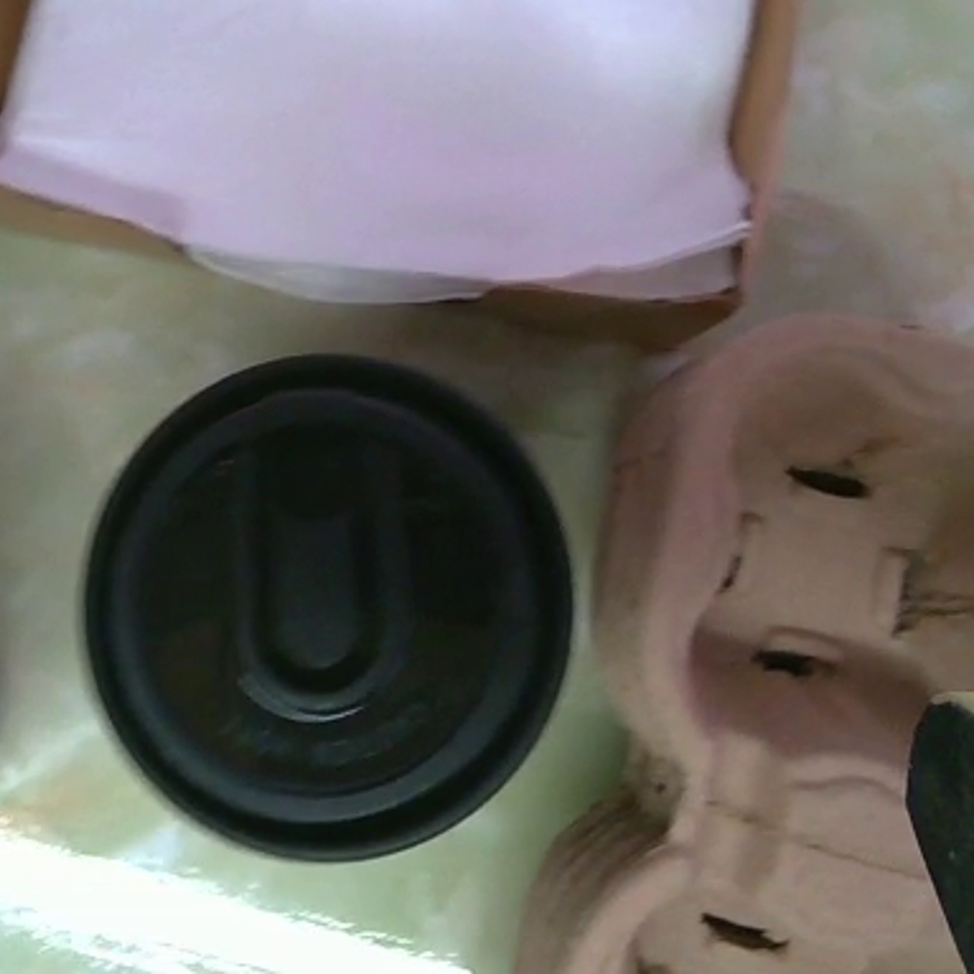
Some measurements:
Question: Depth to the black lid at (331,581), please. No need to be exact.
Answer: 7 inches from the camera.

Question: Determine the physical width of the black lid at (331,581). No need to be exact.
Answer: That'd be about 4 inches.

